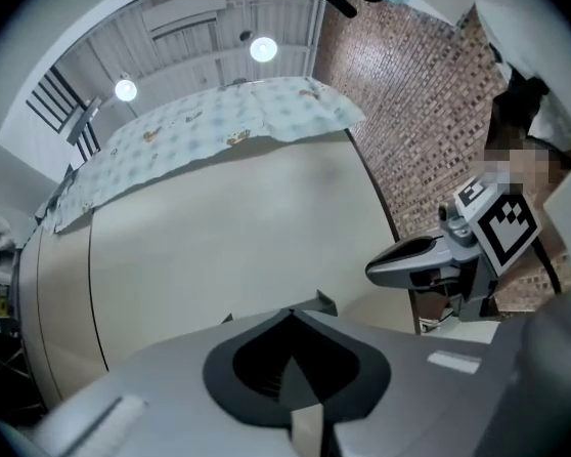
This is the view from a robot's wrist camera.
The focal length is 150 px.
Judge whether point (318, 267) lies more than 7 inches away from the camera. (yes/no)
yes

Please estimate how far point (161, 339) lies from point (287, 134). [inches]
23.4 inches

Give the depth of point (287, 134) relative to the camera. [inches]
15.0 inches

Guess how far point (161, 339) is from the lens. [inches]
9.6 inches

